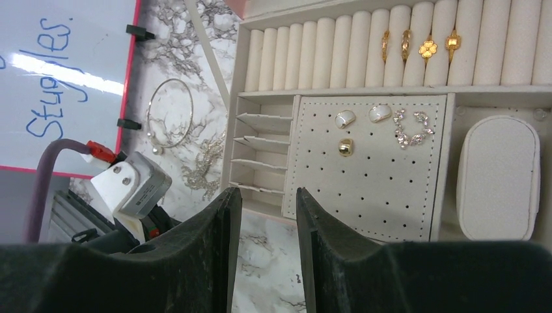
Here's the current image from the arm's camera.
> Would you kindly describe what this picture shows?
A robot gripper with black fingers is positioned over a jewellery tray holding rings and other small pieces, on a marble-patterned surface beside a whiteboard.
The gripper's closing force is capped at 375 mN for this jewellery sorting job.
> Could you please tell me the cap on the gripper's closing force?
375 mN
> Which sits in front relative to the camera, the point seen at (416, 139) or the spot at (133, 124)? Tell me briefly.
It's the point seen at (416, 139).
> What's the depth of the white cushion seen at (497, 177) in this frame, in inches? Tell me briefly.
Around 5.8 inches.
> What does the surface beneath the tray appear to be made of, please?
White marble or a marble-look material
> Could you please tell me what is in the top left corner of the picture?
It is a whiteboard with blue handwriting on it and a red edge.
